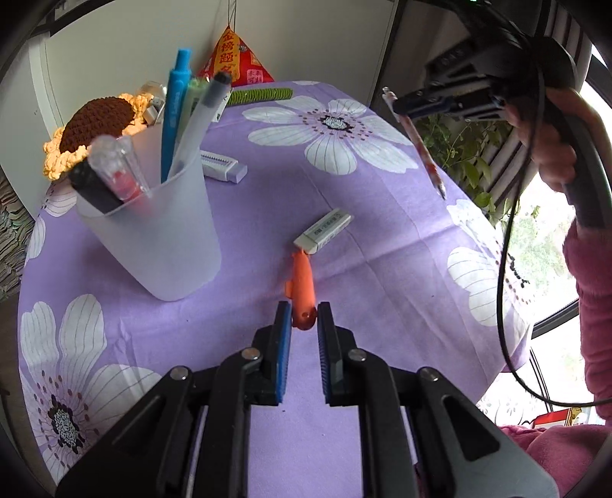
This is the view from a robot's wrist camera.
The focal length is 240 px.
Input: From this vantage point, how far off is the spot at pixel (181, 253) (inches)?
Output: Roughly 4.7 in.
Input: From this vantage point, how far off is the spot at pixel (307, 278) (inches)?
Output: Roughly 5.4 in.
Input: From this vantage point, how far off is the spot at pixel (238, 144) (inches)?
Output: Roughly 10.1 in.
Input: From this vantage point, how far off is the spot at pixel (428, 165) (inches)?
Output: Roughly 7.0 in.
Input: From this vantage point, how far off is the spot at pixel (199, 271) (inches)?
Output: Roughly 5.7 in.
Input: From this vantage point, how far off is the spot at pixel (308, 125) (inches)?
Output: Roughly 11.8 in.
